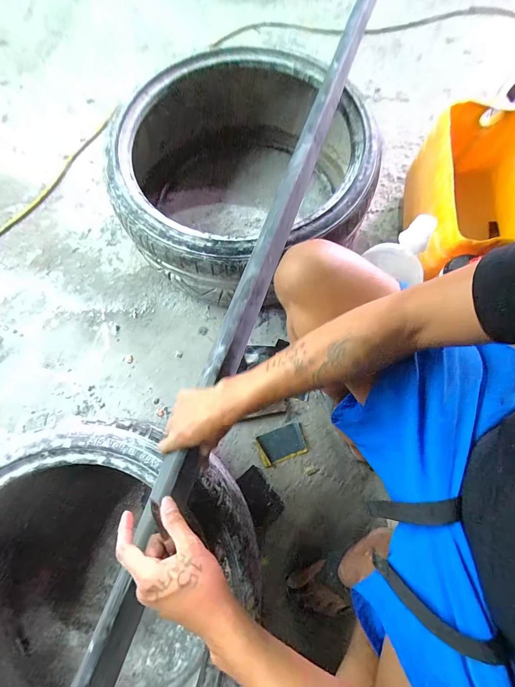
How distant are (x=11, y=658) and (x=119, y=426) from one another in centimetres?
51.6

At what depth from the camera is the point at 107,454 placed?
0.500 m

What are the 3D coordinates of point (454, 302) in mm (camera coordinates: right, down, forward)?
(176, -36, 262)

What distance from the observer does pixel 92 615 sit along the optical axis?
63.0cm

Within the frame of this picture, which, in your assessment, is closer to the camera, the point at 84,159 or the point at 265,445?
the point at 265,445

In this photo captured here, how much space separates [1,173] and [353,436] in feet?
4.104

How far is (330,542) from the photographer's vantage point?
2.083 ft

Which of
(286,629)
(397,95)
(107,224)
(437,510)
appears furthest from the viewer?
(397,95)

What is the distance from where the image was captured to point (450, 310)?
265 mm

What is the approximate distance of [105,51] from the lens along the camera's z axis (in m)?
1.123

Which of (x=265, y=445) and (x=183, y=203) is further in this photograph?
(x=183, y=203)

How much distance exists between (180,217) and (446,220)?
0.681m

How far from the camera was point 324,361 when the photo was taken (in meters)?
0.338

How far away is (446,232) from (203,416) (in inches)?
23.37

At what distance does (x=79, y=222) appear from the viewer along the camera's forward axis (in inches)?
34.54

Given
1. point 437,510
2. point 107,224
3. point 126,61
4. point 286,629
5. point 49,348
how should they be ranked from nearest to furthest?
point 437,510 → point 286,629 → point 49,348 → point 107,224 → point 126,61

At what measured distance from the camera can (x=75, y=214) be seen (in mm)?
880

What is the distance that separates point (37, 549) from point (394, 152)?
54.58 inches

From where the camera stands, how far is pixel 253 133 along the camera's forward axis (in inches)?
37.38

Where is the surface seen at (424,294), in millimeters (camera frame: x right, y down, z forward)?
(163, -48, 288)

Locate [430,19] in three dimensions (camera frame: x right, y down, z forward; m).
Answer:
(0.544, -1.020, 0.926)

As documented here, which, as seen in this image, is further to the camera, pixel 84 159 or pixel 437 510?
pixel 84 159

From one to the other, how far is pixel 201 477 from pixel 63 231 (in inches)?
32.31
